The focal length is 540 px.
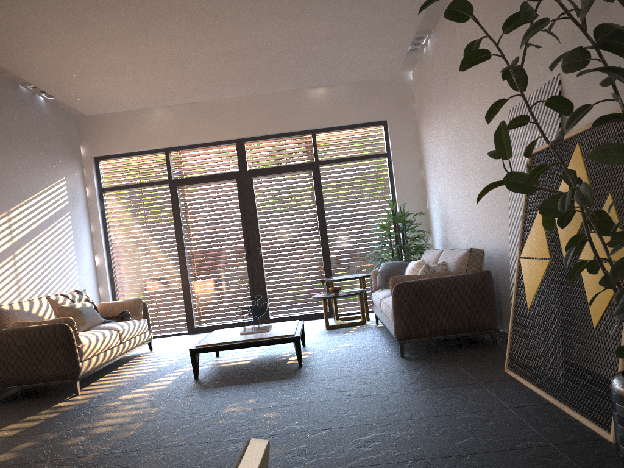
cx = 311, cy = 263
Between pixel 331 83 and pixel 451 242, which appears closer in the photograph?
pixel 451 242

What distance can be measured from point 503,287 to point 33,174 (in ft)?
18.7

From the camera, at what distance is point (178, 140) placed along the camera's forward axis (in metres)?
8.23

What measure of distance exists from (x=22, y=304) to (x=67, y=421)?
6.48 feet

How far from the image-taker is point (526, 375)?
3.63 meters

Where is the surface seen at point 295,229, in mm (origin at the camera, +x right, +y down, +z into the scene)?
(-252, -534, 8409)

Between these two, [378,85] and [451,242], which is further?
[378,85]

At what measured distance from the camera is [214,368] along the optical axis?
545cm

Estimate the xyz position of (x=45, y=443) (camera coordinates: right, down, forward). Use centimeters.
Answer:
(-179, 121, 362)

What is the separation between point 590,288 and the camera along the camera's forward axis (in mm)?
2902

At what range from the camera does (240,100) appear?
322 inches

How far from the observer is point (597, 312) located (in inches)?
110

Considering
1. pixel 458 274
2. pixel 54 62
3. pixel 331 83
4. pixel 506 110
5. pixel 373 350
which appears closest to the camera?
pixel 506 110

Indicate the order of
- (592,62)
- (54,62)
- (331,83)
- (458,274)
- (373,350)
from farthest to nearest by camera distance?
1. (331,83)
2. (54,62)
3. (373,350)
4. (458,274)
5. (592,62)

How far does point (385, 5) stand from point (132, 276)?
5.46m

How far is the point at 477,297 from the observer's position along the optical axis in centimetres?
485

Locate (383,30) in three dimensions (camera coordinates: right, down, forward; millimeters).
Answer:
(804, -2615, 6059)

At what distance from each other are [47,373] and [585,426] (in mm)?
4395

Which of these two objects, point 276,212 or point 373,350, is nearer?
point 373,350

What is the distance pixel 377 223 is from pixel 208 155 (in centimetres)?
284

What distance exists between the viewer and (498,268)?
17.1 ft

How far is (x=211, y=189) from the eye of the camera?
27.6 ft

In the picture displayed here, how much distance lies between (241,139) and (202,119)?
65 cm
